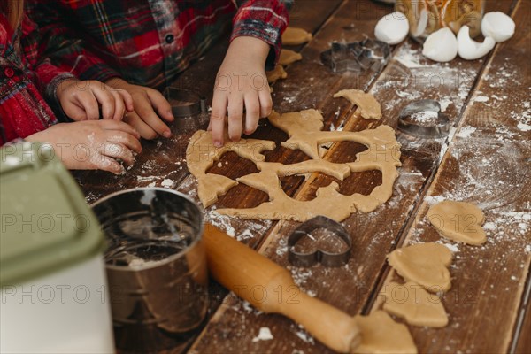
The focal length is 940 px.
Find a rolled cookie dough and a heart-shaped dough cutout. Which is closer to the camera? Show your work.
Rolled cookie dough: at (326, 195), depth ≈ 97.4 cm
Heart-shaped dough cutout: at (424, 265), depth ≈ 88.4 cm
Comparison: 88.4 < 97.4
Closer to the camera: heart-shaped dough cutout
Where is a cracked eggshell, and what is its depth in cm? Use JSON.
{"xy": [472, 45], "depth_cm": 122.3}
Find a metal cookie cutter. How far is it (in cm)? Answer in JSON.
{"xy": [357, 56], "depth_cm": 122.5}
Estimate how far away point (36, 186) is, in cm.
74.1
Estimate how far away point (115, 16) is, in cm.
121.9
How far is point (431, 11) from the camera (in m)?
1.247
